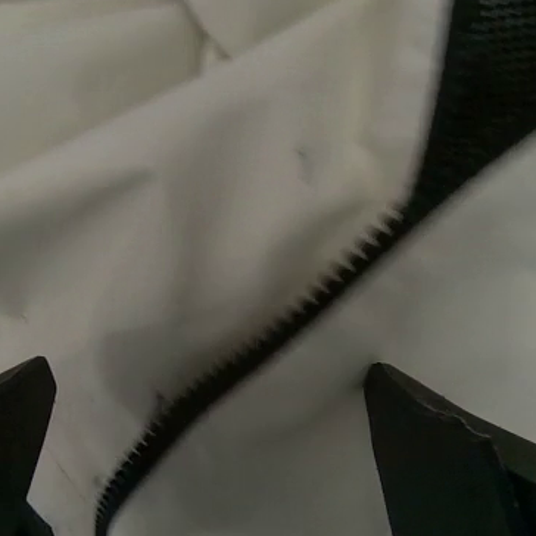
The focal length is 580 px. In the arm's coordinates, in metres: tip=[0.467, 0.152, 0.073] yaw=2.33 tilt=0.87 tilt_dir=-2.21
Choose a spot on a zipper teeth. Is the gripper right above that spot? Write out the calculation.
Zipper teeth: pixel (178, 414)
Where the gripper would land: (211, 375)
Error right in the picture ~ -0.010 m
Error up in the picture ~ -0.011 m
Picture right, in the arm's axes = (cos(yaw), sin(yaw)) = (cos(2.33), sin(2.33)) = (-0.688, 0.725)
Picture up, in the arm's axes = (-sin(yaw), cos(yaw)) = (-0.725, -0.688)
Move = error right * picture right + error up * picture up = -0.010 * (-0.688, 0.725) + (-0.011) * (-0.725, -0.688) = (0.015, 0.000) m
Target = tip + move = (0.467, 0.152) + (0.015, 0.000) = (0.482, 0.152) m
Distance to move = sqrt(0.015**2 + 0.000**2) = 0.015 m
Lined up (within 0.02 m)? 0.015 < 0.02, so yes
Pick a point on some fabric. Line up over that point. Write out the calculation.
Fabric: pixel (93, 178)
Where the gripper would land: (211, 375)
Error right in the picture ~ -0.030 m
Error up in the picture ~ 0.051 m
Picture right, in the arm's axes = (cos(yaw), sin(yaw)) = (cos(2.33), sin(2.33)) = (-0.688, 0.725)
Picture up, in the arm's axes = (-sin(yaw), cos(yaw)) = (-0.725, -0.688)
Move = error right * picture right + error up * picture up = -0.030 * (-0.688, 0.725) + 0.051 * (-0.725, -0.688) = (-0.016, -0.057) m
Target = tip + move = (0.467, 0.152) + (-0.016, -0.057) = (0.451, 0.095) m
Distance to move = sqrt((-0.016)**2 + (-0.057)**2) = 0.059 m
Lined up to begin with (within 0.02 m)? 0.059 >= 0.02, so no
